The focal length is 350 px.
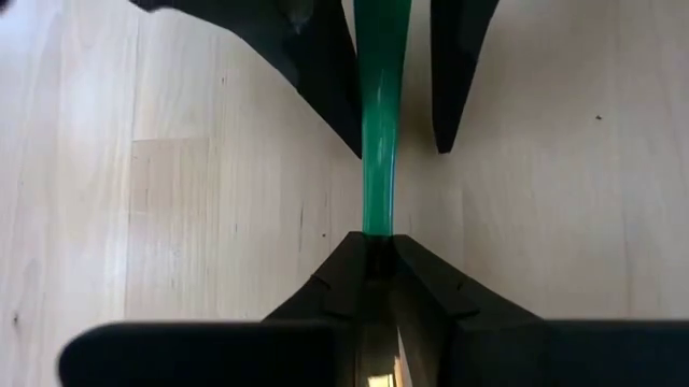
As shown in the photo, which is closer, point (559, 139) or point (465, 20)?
point (465, 20)

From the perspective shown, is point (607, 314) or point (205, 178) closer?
point (607, 314)

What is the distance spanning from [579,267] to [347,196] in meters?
0.079

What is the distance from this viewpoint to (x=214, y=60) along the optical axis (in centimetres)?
15.0

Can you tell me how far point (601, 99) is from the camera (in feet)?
0.361

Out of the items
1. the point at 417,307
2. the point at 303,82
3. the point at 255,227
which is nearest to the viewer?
the point at 417,307

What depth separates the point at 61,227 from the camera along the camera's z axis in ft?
0.545

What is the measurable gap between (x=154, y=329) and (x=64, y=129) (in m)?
0.186

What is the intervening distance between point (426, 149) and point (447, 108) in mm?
26

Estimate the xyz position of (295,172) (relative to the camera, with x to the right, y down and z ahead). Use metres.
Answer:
(-0.018, -0.008, 0.136)

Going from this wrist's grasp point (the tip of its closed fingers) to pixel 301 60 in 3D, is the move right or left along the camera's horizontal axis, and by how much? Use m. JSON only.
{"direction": "left", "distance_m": 0.021}

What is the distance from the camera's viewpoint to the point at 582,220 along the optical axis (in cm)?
10.9

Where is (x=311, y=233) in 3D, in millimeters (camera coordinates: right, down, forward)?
(-12, 16, 132)

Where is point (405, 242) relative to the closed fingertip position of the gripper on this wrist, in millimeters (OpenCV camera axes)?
(7, -5, -13)

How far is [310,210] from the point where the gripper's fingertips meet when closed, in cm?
3.5

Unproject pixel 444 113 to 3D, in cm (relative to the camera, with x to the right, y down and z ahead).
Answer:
(2.9, -2.3, 10.0)

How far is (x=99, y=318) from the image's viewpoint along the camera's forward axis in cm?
15.7

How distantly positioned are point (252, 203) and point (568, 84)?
0.393 feet

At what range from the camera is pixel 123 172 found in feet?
0.520

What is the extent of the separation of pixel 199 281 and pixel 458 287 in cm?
11.3

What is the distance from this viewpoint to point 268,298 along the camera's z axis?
13.5 centimetres

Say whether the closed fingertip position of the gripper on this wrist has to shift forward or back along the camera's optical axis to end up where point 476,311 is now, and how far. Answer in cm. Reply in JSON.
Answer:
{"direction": "back", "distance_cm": 4.9}

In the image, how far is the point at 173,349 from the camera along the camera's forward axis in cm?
3.3

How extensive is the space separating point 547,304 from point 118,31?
214 mm

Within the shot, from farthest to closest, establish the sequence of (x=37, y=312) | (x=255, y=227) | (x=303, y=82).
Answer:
(x=37, y=312) > (x=255, y=227) > (x=303, y=82)

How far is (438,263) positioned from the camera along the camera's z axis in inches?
3.20

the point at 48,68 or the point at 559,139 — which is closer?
the point at 559,139
